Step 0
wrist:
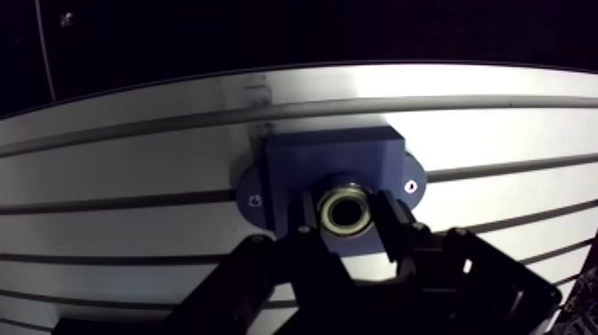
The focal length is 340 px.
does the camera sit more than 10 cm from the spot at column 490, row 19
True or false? True.
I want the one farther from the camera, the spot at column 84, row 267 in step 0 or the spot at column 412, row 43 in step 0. spot at column 84, row 267 in step 0
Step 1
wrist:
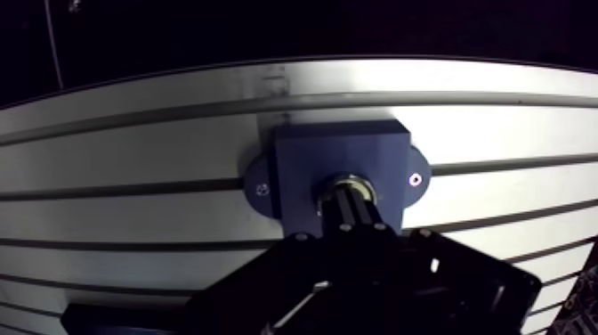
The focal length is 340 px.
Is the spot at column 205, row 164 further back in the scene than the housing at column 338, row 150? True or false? True.
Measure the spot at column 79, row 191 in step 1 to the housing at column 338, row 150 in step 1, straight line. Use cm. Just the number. 19.2
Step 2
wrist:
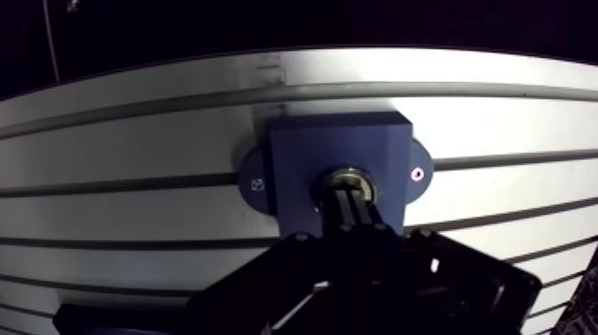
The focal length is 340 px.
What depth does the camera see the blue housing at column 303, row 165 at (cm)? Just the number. 17.8
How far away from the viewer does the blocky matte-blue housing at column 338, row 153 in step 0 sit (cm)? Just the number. 17.5
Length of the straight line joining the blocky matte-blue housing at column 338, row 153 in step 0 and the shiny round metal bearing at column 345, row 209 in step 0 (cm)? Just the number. 3.0
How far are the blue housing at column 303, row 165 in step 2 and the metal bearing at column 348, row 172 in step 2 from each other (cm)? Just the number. 2.3
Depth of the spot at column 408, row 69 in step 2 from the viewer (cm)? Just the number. 17.9
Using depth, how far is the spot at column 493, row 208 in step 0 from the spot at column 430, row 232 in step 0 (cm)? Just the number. 13.3
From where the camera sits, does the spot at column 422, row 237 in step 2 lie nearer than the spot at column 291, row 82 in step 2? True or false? True.
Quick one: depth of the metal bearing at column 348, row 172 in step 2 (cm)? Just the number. 17.5
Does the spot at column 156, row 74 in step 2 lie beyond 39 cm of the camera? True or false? False.
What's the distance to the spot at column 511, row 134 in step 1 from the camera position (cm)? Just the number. 20.2
